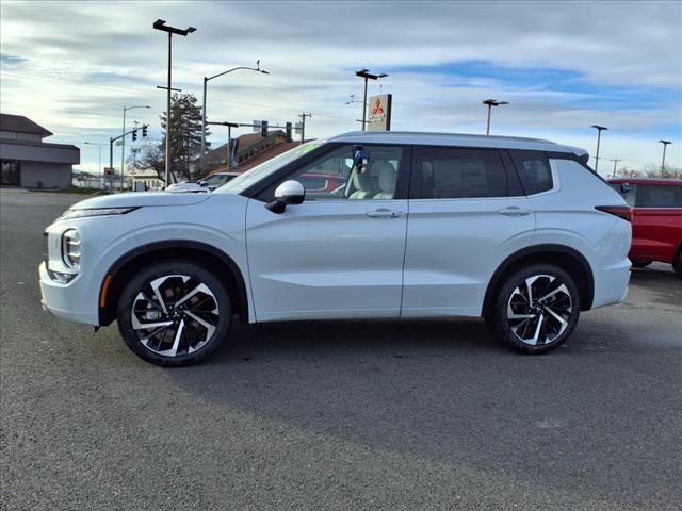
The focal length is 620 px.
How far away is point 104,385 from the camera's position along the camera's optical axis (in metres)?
4.36

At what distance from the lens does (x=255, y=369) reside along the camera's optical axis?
480 cm

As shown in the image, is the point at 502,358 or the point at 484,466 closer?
the point at 484,466

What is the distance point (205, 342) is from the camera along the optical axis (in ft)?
15.6

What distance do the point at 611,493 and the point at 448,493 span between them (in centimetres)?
82

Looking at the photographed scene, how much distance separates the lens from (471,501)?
9.67ft

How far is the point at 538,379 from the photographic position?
4.76m

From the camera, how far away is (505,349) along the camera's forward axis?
18.1ft

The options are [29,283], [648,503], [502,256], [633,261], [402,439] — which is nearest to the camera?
[648,503]

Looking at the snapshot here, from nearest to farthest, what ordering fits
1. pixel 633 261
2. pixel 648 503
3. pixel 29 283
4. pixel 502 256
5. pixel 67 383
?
pixel 648 503
pixel 67 383
pixel 502 256
pixel 29 283
pixel 633 261

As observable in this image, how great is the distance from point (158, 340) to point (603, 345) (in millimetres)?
4027

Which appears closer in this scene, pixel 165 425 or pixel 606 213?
pixel 165 425

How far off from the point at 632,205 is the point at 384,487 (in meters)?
8.86

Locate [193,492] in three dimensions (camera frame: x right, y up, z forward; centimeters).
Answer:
(-71, -113, 297)

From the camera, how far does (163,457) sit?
3.32 metres

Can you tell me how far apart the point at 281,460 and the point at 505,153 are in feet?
10.9

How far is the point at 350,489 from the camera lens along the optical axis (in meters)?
3.04

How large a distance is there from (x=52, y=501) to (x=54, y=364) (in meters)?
2.15

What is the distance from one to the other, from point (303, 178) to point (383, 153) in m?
0.71

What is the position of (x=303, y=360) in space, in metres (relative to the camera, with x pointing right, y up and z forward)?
(-0.31, -0.86, 5.08)

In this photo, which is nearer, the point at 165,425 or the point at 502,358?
the point at 165,425

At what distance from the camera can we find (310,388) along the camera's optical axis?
445cm

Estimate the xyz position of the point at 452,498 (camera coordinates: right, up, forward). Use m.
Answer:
(0.53, -1.17, 2.97)
